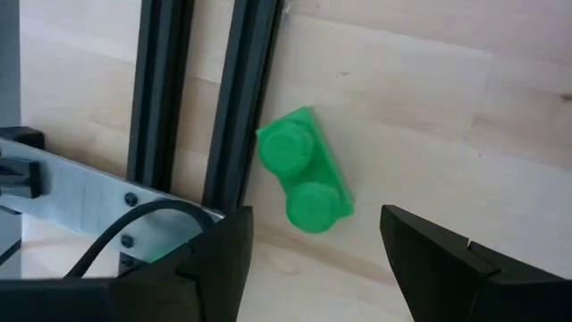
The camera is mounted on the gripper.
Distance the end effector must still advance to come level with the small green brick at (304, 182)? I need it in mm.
I'd say 39 millimetres.

